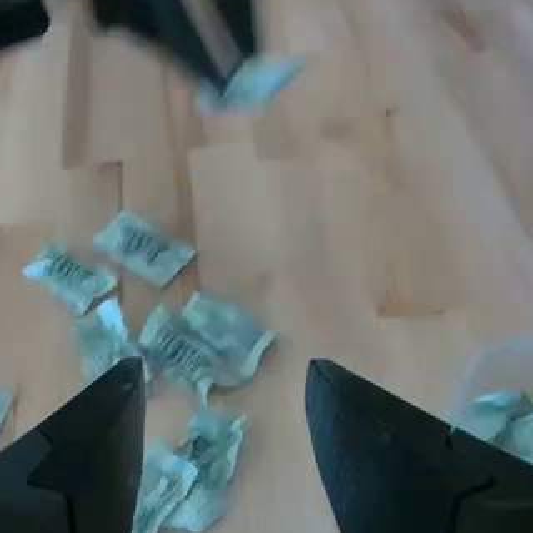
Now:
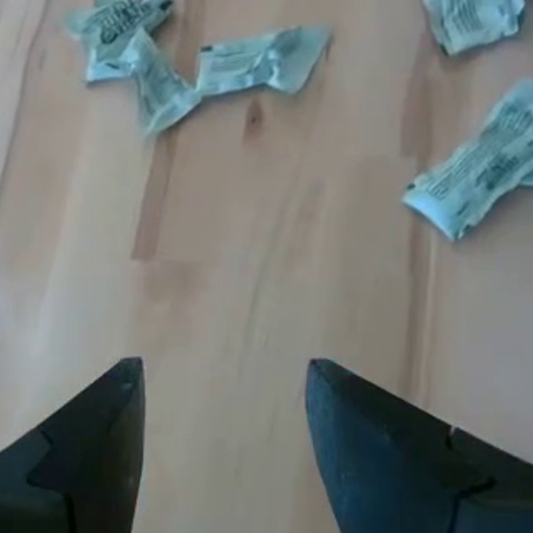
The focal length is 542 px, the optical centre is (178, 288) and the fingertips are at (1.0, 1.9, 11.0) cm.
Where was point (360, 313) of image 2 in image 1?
out of view
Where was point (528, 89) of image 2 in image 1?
[157, 447]
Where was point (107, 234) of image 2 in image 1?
out of view
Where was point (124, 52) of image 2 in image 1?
out of view
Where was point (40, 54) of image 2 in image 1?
out of view
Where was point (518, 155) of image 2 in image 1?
[155, 505]
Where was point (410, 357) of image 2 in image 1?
out of view
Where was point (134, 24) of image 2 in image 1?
out of view
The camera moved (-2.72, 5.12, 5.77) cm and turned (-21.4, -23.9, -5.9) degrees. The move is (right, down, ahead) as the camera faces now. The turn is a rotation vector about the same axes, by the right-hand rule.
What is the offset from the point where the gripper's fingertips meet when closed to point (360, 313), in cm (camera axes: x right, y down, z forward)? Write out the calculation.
Match in image 1: out of view, so can't triangulate
Depth by eye ≈ 19.2 cm
Right of the camera = (x − centre x) × depth / focal length = (360 − 178) × 19.2 / 542 = 6.4 cm
Down from the camera = (y − centre y) × depth / focal length = (313 − 288) × 19.2 / 542 = 0.9 cm
From the fingertips = (right, down, depth) − fingertips = (6.4, 0.9, 19.2) − (1.0, 1.9, 11.0) = (5.4, -1.0, 8.2) cm
Would the fingertips close on that exact spot? no
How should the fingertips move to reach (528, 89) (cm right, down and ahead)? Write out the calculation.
Match in image 1: (157, 447)
Lens distortion: small
With the camera's turn undone = (157, 447) rotated by (21.4, 23.9, 5.9) degrees = (385, 250)
Parallax in y = 250 − 89 = 161 px
Pixels from centre = 250 − 288 = -38 px
Depth = (focal length × move down − pixels from centre × move ahead) / parallax = (542 × 5.12 − (-38) × 5.77) / 161 = (2775.04 − (-219.26)) / 161 = 2994.3 / 161 = 18.6 cm
Right of the camera ≈ 12.2 cm
Down from the camera ≈ -6.9 cm
From the fingertips = (right, down, depth) − fingertips = (12.2, -6.9, 18.6) − (1.0, 1.9, 11.0) = (11.2, -8.8, 7.6) cm
Would the fingertips close on that exact spot? no
